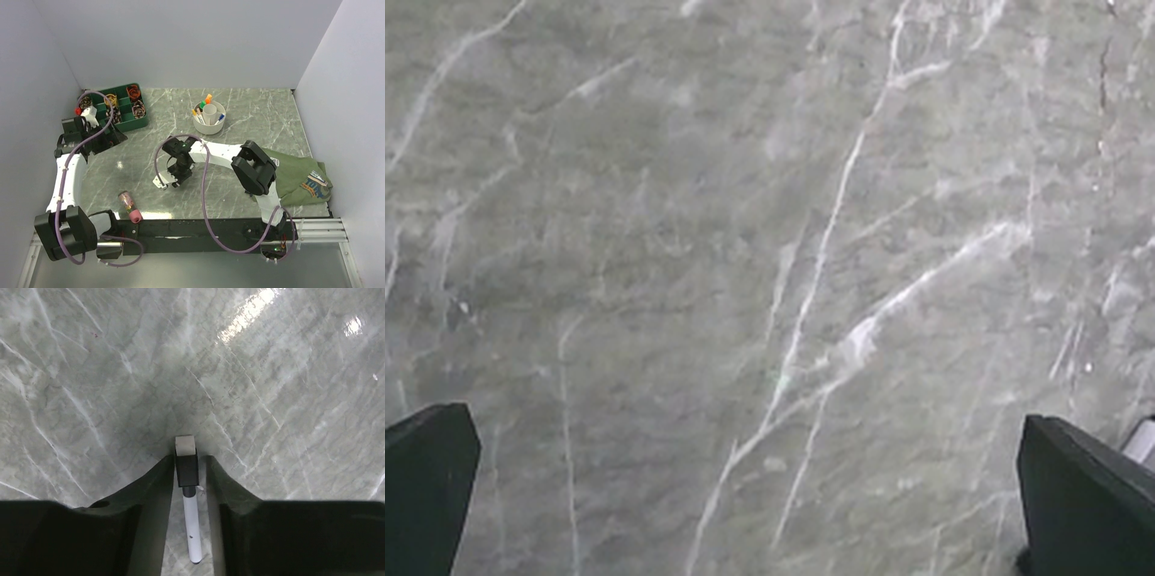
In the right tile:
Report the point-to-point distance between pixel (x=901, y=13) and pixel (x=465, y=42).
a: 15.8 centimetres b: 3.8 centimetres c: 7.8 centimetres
a
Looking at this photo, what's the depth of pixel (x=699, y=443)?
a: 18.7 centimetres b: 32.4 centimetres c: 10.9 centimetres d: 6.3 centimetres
b
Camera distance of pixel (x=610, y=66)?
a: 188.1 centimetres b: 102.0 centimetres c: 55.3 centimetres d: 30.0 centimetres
d
